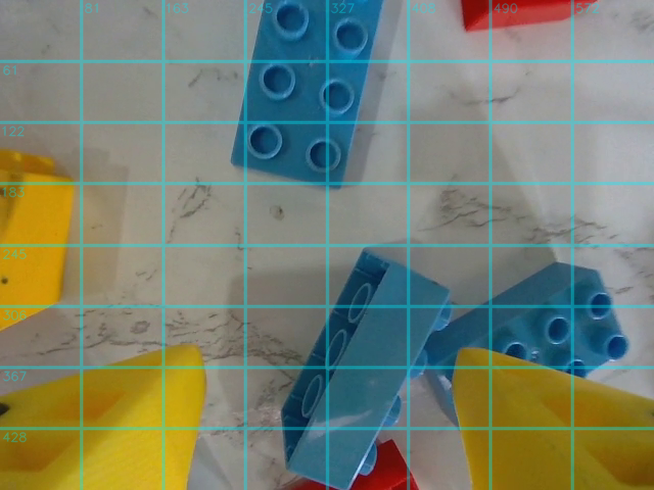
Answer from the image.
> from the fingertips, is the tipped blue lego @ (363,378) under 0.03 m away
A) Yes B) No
A
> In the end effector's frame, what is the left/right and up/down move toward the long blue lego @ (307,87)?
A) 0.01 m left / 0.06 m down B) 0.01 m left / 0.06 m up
B
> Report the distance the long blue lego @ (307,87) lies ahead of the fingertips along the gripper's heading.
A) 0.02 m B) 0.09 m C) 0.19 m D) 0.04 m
D
